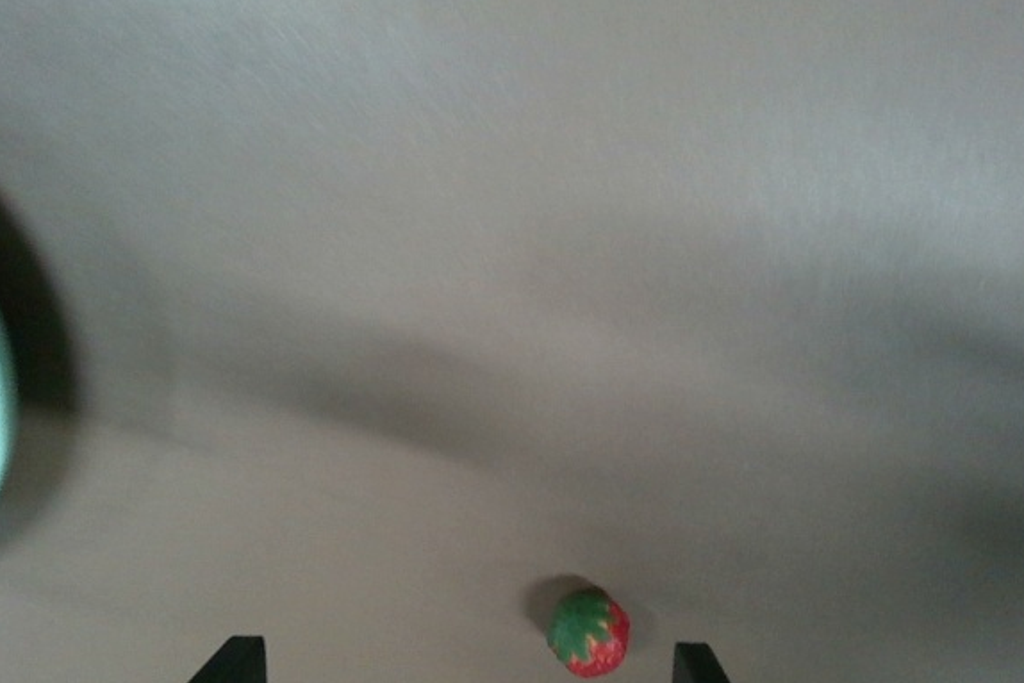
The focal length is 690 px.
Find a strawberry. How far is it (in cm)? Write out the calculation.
Position in the image: (589, 626)
Edge pixels: (559, 603), (619, 662)
Apparent size = √((619 − 559)² + (662 − 603)²) = 84 px
Physical size ≈ 3.2 cm
Distance from the camera = focal length × physical size ÷ apparent size = 690 × 3.2 ÷ 84 = 26.3 cm
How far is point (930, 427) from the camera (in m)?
0.247
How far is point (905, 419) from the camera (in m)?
0.246
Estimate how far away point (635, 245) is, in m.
0.230
